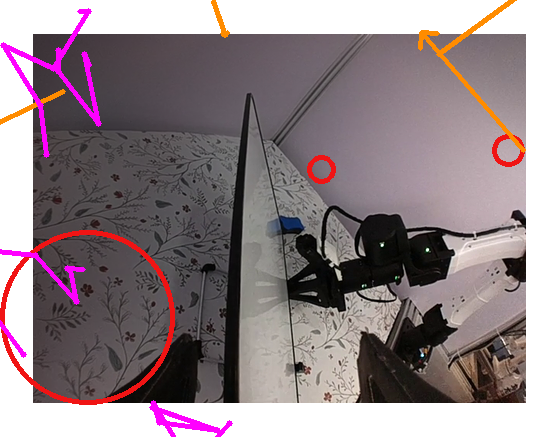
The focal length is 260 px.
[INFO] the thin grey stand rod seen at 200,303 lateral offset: left: 111 millimetres
